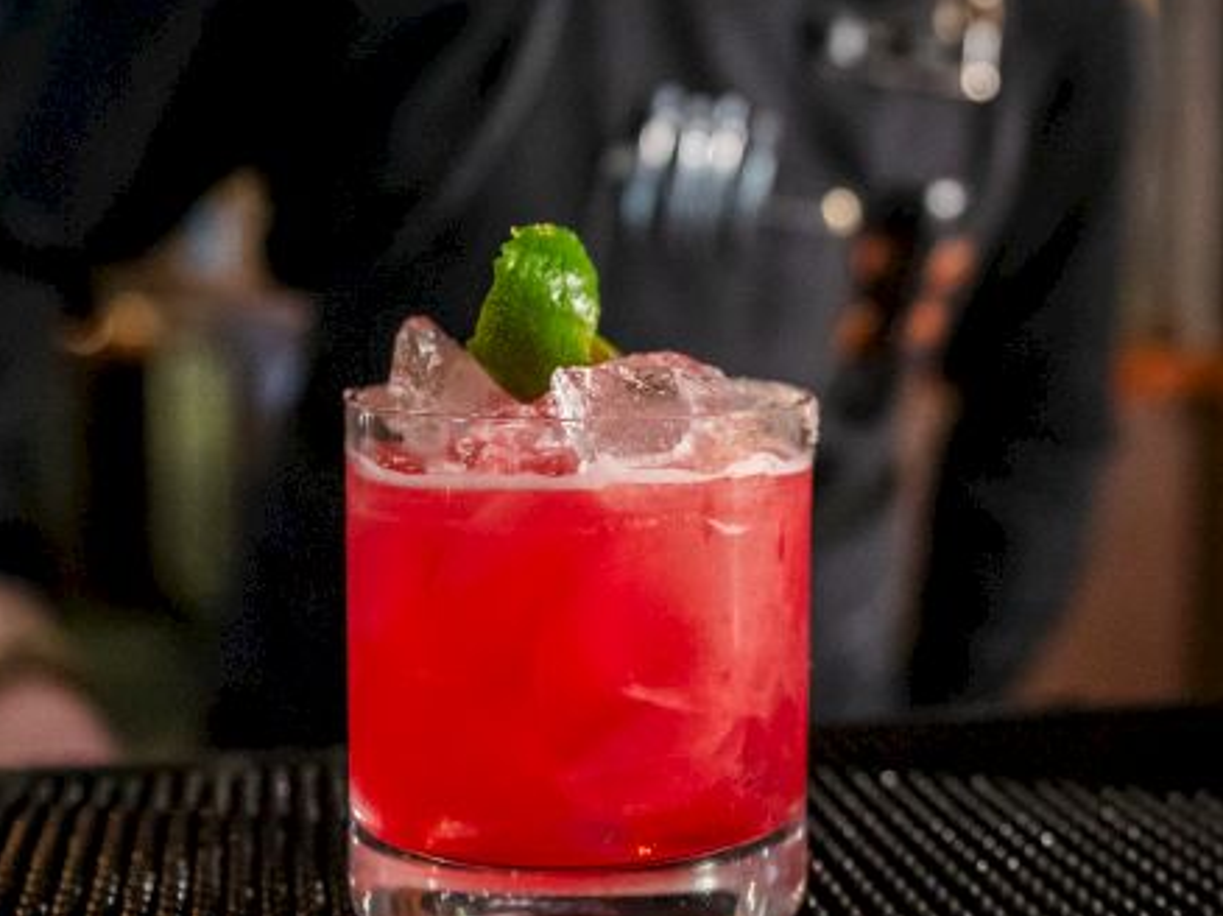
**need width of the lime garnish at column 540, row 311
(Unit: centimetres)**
I'd say 2.5 centimetres.

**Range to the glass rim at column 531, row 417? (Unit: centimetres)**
I'd estimate 47.2 centimetres.

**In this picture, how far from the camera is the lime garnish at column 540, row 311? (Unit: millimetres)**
Approximately 468 millimetres.

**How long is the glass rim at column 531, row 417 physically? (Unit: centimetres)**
I make the glass rim at column 531, row 417 about 8.8 centimetres.

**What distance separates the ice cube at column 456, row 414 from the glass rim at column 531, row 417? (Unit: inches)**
~0.6 inches

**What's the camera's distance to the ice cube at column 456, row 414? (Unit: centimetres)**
Around 47.6 centimetres.

